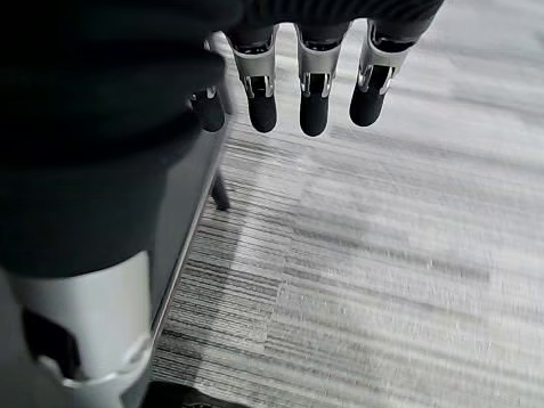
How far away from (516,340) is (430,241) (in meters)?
0.185

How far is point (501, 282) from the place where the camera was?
55.6 cm

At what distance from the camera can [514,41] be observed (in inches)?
28.84

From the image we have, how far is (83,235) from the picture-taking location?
0.063 m

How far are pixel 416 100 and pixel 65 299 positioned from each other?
0.722 m

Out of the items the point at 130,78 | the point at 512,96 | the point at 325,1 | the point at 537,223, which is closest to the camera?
the point at 130,78

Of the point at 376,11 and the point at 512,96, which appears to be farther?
the point at 512,96

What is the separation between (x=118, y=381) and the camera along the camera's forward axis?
0.298 ft

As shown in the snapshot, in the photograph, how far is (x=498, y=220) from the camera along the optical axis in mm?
593

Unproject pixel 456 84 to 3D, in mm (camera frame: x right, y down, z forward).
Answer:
(356, -229, 695)

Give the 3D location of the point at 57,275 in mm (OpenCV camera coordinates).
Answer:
(-38, 13, 66)

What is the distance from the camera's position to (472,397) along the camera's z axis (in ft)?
1.639

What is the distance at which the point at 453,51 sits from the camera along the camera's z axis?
0.725 metres

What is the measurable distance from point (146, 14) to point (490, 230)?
0.658 meters

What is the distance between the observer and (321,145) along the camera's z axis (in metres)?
0.655

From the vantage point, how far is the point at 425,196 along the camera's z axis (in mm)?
612

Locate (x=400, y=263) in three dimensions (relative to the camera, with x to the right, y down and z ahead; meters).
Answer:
(0.206, 0.096, 0.570)

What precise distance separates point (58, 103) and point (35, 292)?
0.037m

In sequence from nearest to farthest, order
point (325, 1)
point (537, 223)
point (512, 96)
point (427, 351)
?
point (325, 1) → point (427, 351) → point (537, 223) → point (512, 96)

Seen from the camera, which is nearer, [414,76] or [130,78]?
[130,78]

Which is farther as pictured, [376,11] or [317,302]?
[317,302]

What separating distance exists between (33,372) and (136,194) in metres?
0.213
